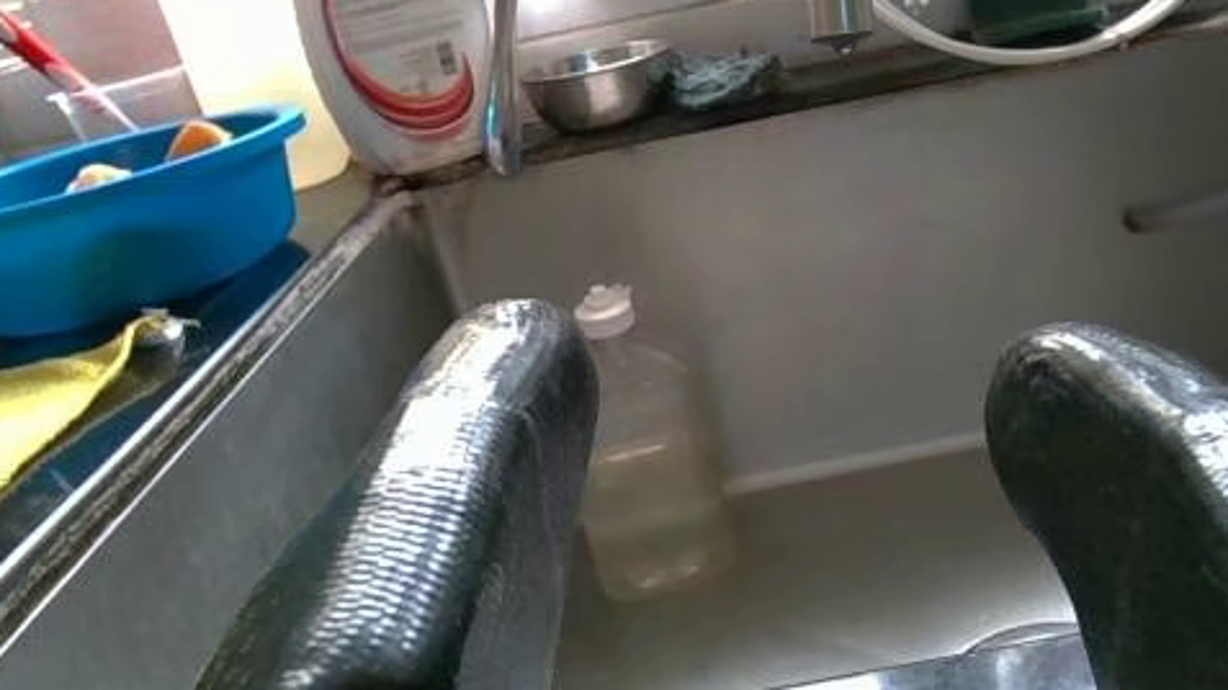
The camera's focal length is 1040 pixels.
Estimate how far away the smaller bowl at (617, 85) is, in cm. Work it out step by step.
Actual size ≈ 7.3 cm
Edge pixels: (533, 103), (669, 74)
Size in pixels = √((669 - 533)² + (103 - 74)²) = 139 px
Depth = focal length · actual size / size in pixels = 1040 · 7.3 / 139 = 54.6 cm
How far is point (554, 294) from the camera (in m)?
0.572
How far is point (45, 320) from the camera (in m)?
0.400
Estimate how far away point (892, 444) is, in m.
0.614
